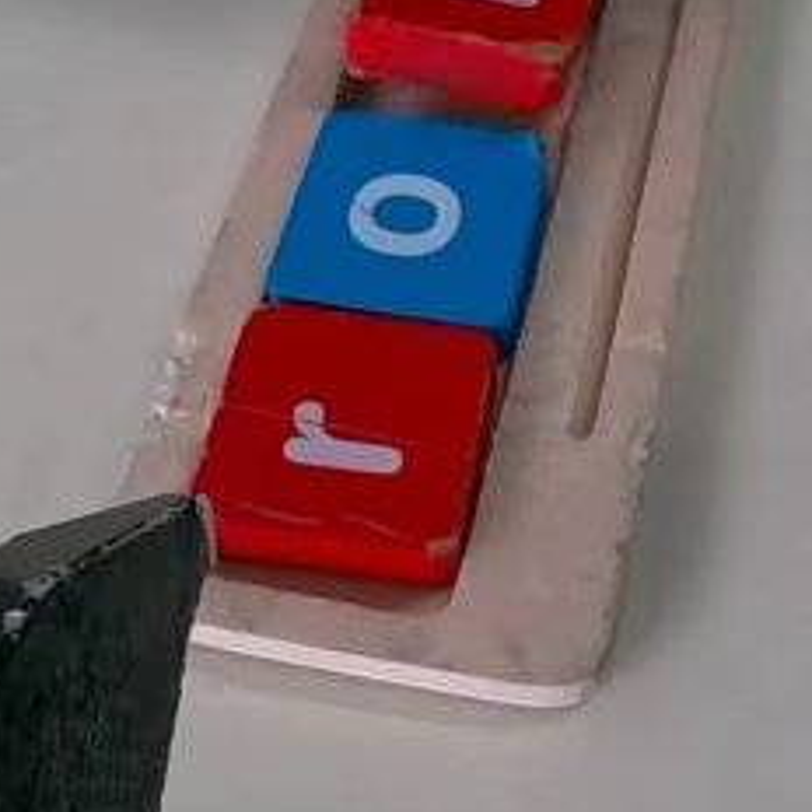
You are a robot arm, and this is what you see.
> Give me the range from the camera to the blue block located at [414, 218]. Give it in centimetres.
17.4 centimetres.
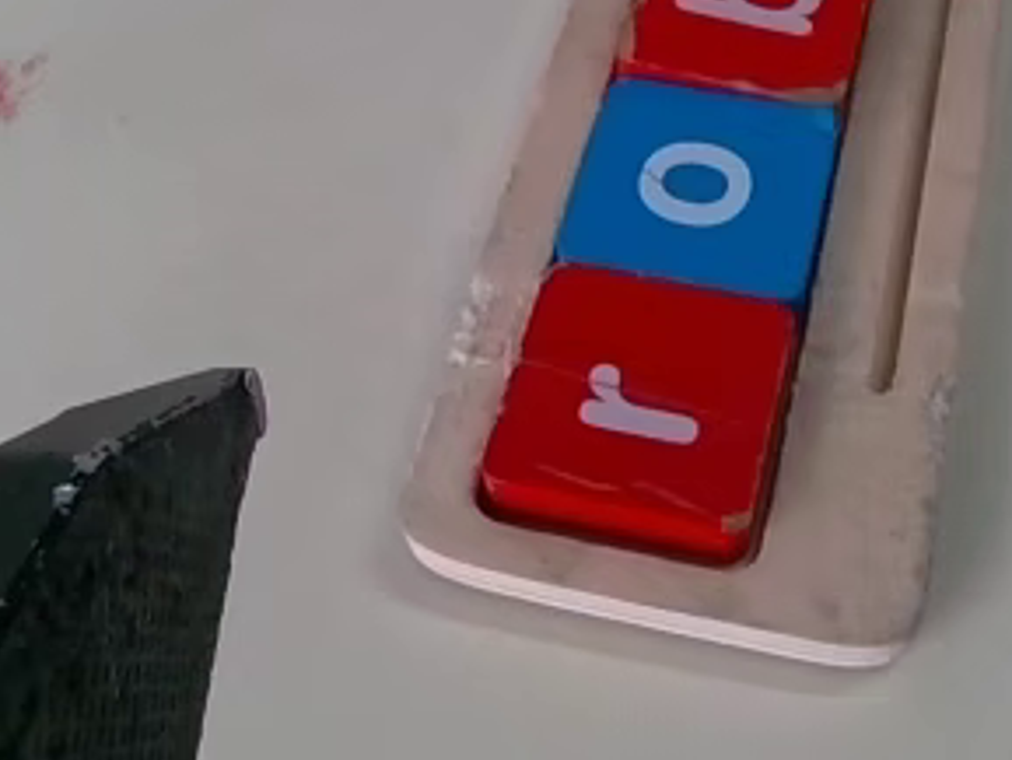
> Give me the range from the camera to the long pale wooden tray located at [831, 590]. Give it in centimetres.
15.0 centimetres.
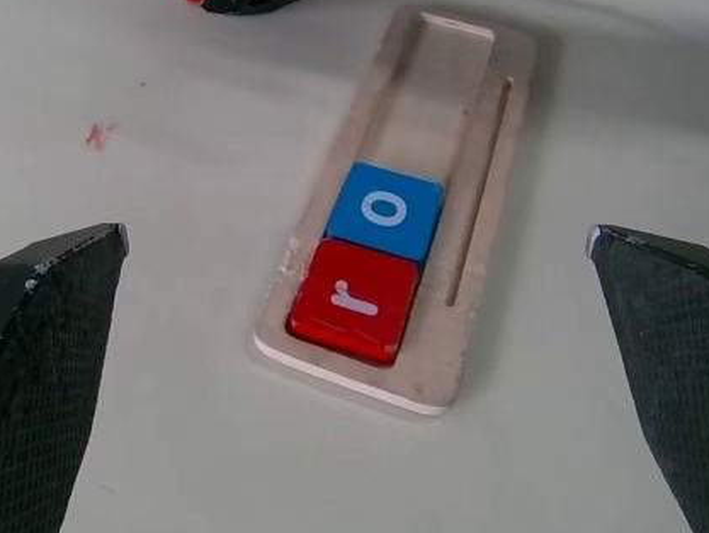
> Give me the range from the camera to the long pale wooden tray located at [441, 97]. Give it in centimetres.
25.3 centimetres.
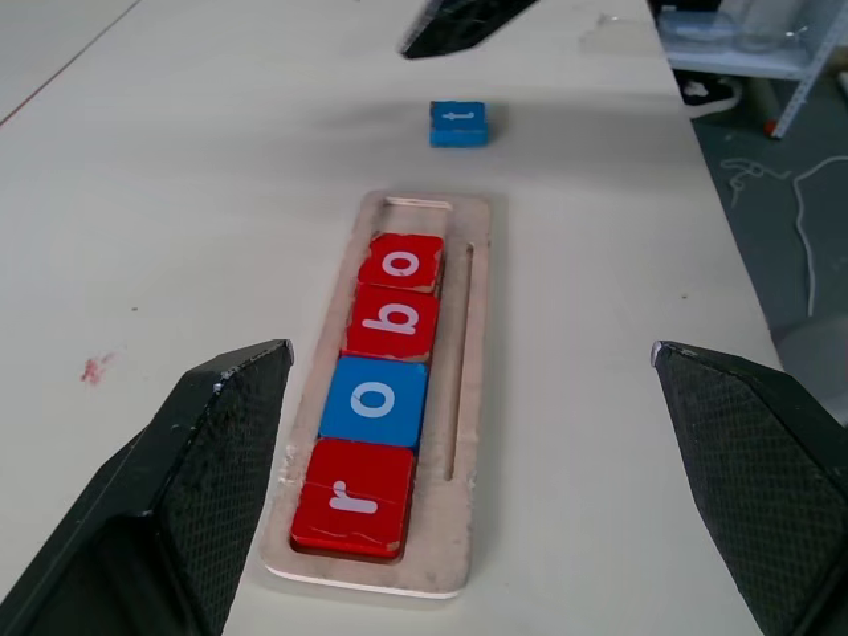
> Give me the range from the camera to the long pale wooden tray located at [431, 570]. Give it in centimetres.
14.3 centimetres.
